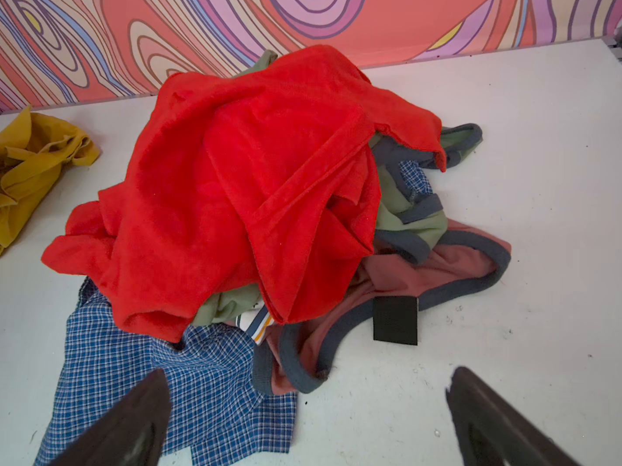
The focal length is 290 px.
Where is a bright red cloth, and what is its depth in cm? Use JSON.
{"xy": [244, 200], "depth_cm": 19.8}
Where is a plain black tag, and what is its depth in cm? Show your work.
Location: (395, 309)
Opposite edges: (395, 296), (395, 342)
Span in the image = 342 - 296 = 46 px
Real span ≈ 3.9 cm
Depth = focal length * real span / span in the image = 290 * 3.9 / 46 = 24.6 cm
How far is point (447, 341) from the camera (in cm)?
25.8
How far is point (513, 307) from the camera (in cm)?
26.2
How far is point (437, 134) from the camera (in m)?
0.321
